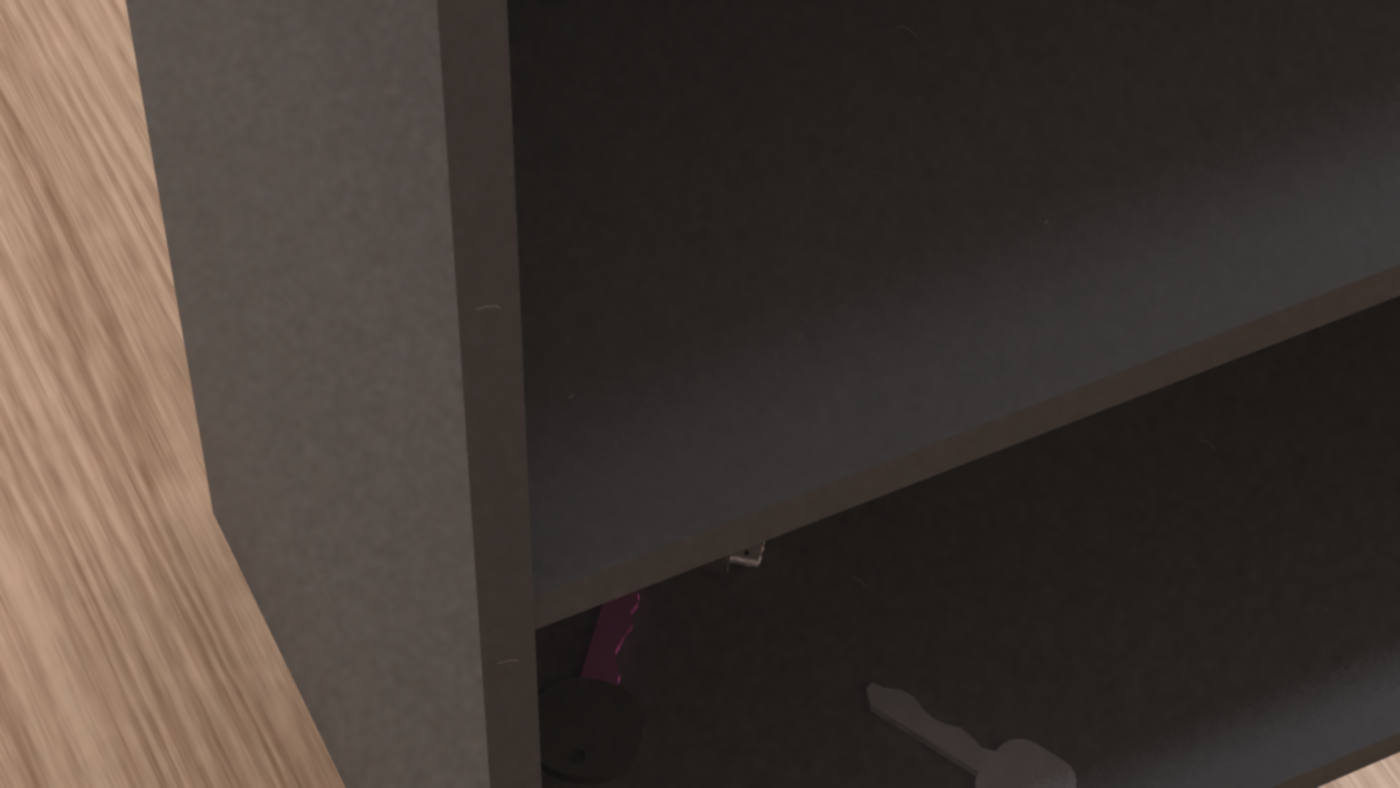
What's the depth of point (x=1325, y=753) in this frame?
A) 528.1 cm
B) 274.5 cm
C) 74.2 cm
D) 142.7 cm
C
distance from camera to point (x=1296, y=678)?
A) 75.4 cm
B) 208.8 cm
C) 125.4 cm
A
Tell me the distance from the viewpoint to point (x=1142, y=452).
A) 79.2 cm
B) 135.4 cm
A
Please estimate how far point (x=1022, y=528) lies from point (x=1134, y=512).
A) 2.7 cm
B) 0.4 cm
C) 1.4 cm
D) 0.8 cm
A
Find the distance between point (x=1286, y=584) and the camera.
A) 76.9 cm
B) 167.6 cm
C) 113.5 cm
A
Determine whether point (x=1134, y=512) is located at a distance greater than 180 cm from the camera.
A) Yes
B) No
B
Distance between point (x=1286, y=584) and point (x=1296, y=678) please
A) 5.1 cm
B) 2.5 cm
B
